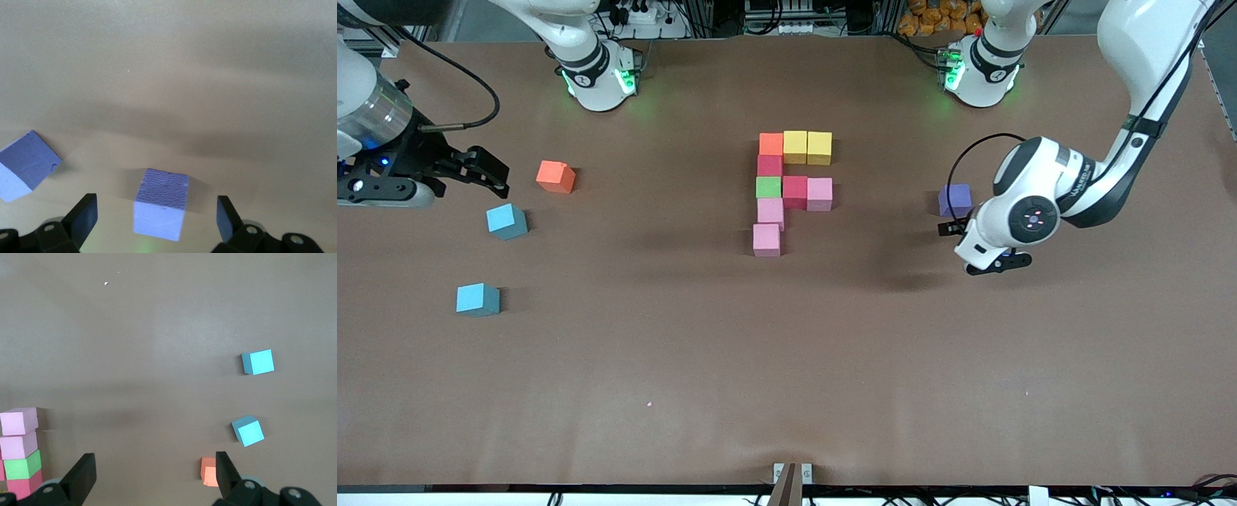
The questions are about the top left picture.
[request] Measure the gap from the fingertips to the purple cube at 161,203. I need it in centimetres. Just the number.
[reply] 7.2
